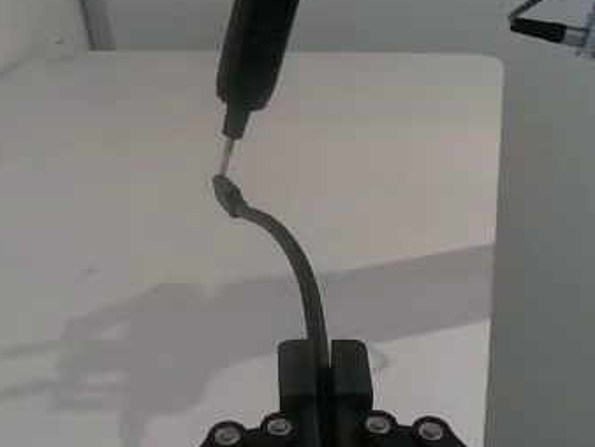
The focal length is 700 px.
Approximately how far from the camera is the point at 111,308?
1.622 feet

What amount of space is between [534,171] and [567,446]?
522 millimetres

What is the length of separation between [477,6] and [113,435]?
2.245 feet

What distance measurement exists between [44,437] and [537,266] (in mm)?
810

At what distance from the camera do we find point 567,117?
0.910m

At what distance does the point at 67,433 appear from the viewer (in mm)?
398

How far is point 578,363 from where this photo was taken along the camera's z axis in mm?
1084

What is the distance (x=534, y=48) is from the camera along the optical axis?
878mm

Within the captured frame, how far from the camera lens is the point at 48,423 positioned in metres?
0.405

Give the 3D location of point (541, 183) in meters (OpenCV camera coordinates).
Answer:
(0.336, -0.053, 0.963)

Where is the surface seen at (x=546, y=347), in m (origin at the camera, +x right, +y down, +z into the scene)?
(0.397, 0.198, 1.088)

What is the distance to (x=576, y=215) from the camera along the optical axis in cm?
97.2

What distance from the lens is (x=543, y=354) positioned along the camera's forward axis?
1095 mm

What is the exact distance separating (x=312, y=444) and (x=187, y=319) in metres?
0.344

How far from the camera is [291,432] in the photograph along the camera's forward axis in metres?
0.153

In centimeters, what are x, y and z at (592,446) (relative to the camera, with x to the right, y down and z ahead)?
(50.6, 38.1, 115.3)
